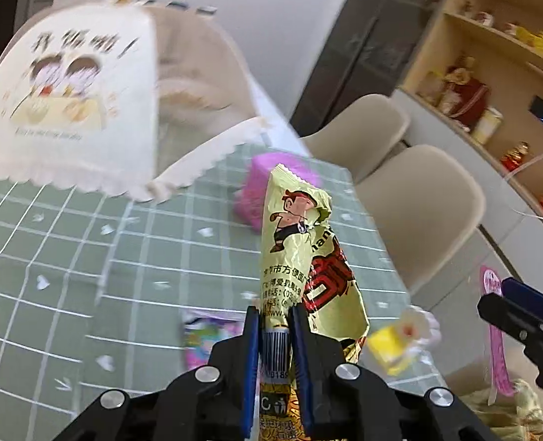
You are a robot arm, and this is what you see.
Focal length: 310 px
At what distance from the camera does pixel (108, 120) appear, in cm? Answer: Looks like 37.1 cm.
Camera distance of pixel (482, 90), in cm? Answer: It's roughly 107.2 cm from the lens.
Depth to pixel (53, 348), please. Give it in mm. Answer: That's 209 mm.
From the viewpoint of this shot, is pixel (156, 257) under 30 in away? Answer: Yes.
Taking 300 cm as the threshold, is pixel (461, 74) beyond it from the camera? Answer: No.
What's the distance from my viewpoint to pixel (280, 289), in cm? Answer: I'd estimate 11.7 cm.
